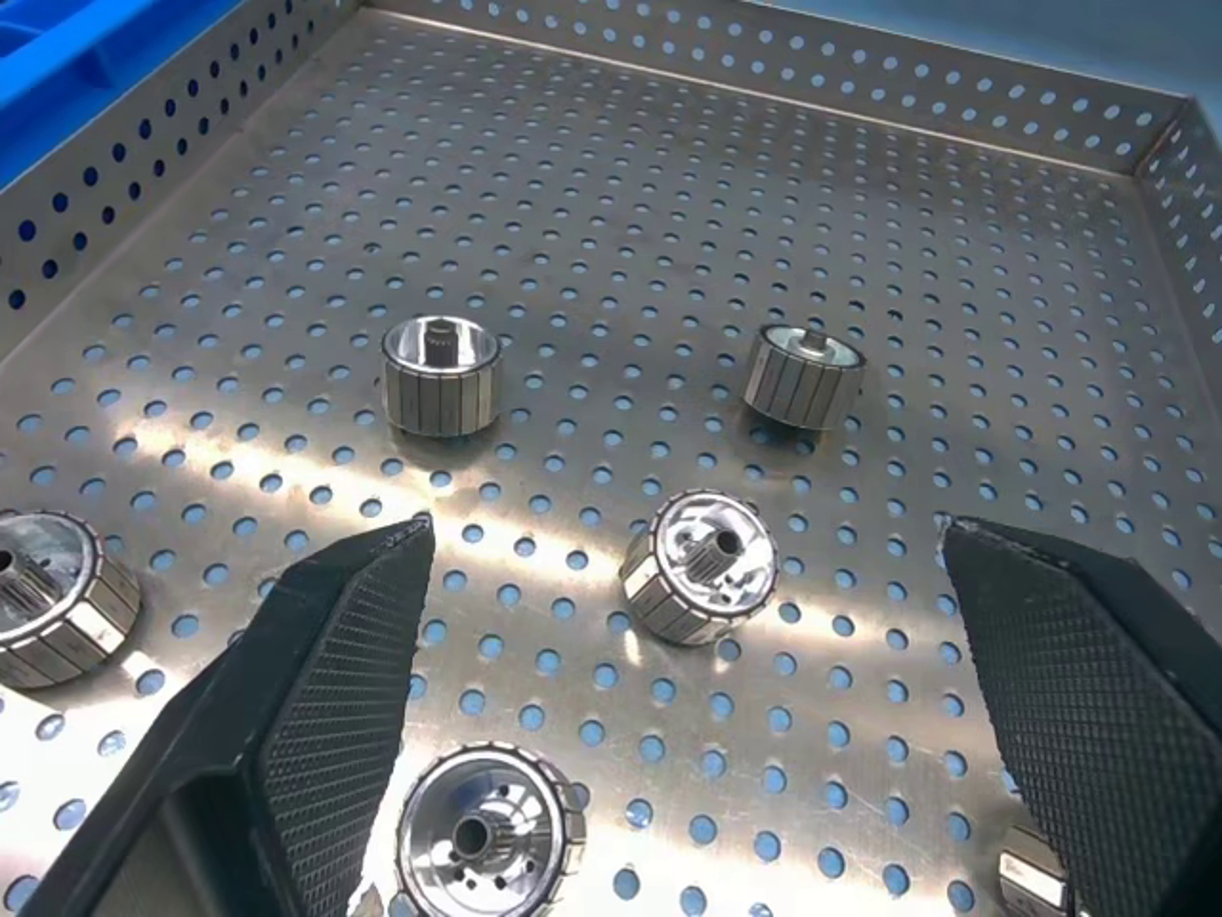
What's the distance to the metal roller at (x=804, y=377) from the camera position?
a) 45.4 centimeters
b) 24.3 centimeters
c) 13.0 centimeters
b
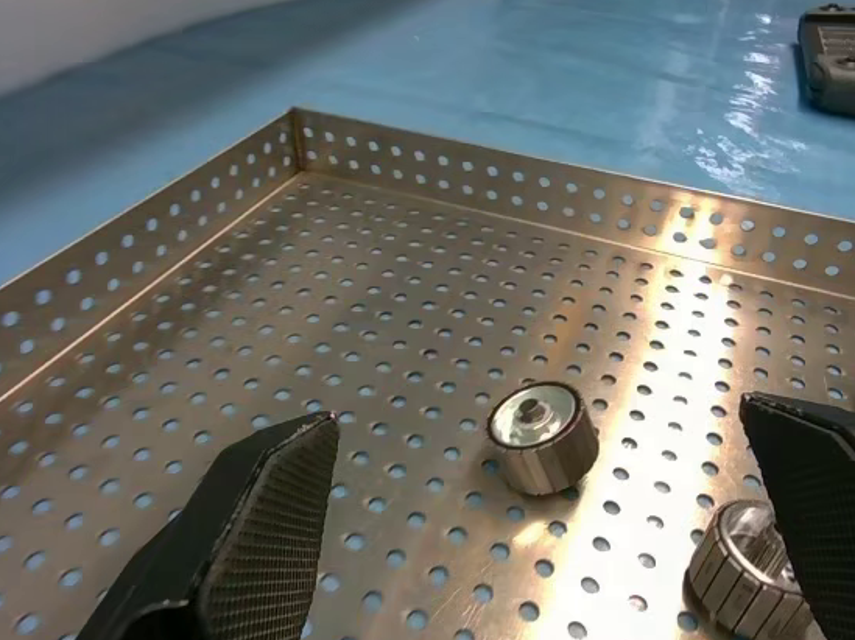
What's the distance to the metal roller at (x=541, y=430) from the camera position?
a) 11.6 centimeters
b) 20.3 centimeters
b
